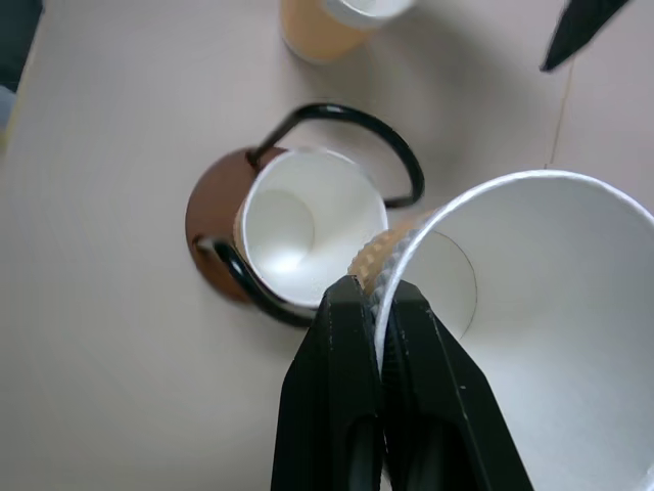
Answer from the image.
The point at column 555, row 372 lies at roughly 4 in from the camera.
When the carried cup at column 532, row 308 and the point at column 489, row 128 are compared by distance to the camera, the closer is the carried cup at column 532, row 308.
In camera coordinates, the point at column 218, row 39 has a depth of 11 in.
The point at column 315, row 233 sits 10 in from the camera.
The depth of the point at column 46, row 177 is 9 in.
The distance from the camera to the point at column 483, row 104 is 14 in.
